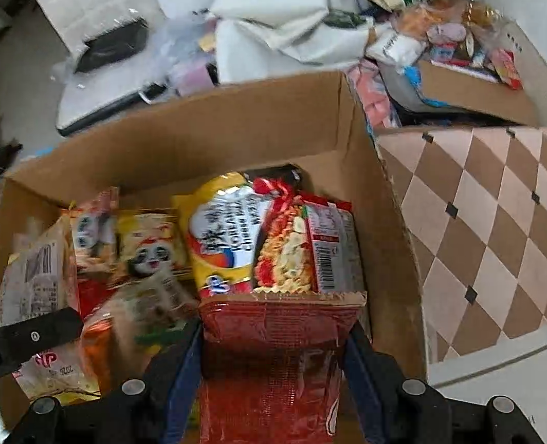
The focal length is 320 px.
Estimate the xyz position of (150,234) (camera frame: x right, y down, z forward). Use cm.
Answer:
(-11.9, 1.1, 29.1)

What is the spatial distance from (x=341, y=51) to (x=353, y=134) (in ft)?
2.26

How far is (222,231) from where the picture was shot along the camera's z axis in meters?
0.27

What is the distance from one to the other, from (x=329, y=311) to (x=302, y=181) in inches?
7.99

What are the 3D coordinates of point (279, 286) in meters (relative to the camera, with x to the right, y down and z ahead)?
(0.005, 0.052, 0.250)

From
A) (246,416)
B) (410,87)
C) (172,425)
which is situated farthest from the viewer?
(410,87)

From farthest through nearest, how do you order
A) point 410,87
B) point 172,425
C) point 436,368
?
point 410,87 → point 436,368 → point 172,425

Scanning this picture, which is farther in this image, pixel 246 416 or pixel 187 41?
pixel 187 41

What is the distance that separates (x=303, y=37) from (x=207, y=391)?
90.9 centimetres

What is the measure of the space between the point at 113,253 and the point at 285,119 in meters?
0.21

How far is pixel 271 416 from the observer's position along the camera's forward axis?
105 millimetres

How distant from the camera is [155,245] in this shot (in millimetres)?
284

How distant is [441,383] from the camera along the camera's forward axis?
24.7 centimetres

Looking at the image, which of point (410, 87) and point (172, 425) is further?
point (410, 87)

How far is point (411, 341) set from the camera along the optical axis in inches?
6.87

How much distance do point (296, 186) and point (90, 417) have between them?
0.25 m

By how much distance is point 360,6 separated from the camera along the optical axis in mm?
793

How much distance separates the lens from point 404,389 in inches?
2.80

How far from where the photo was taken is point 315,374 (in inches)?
4.27

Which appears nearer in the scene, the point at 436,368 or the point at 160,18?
the point at 436,368

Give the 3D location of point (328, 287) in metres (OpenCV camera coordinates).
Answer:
(0.044, 0.051, 0.245)

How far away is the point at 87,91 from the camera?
0.88m

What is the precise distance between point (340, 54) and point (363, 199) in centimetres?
70.6
